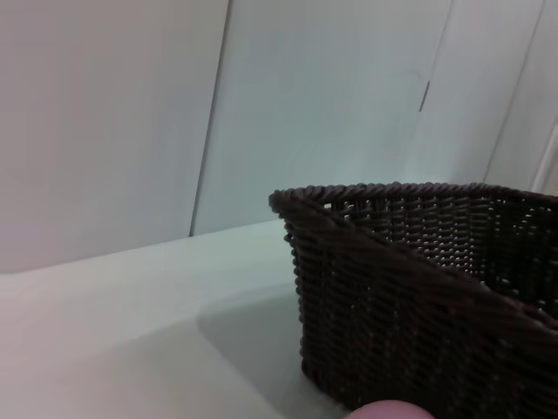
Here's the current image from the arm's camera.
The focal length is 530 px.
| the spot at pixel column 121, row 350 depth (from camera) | 424 millimetres. |
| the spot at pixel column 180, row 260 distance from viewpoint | 591 millimetres. |
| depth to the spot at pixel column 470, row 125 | 1013 millimetres. |
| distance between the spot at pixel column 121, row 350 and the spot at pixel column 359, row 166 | 503 millimetres. |
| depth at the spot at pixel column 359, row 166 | 819 millimetres. |
